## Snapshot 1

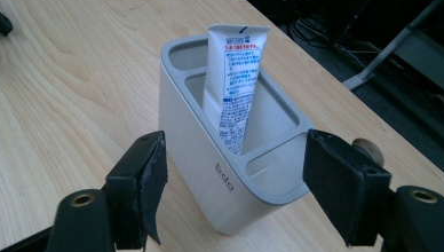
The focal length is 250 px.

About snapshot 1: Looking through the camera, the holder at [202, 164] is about 0.191m away.
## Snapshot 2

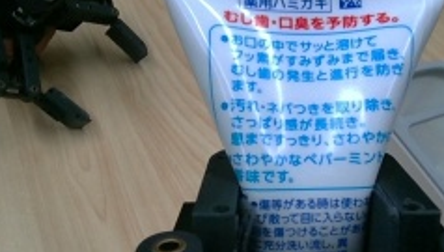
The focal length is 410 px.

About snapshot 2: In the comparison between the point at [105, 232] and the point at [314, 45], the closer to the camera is the point at [314, 45].
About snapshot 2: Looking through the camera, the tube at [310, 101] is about 0.074m away.
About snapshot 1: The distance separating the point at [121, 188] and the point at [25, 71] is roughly 0.306m.
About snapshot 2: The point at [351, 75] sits 0.074m from the camera.
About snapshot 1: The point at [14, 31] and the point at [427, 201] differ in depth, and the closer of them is the point at [427, 201].
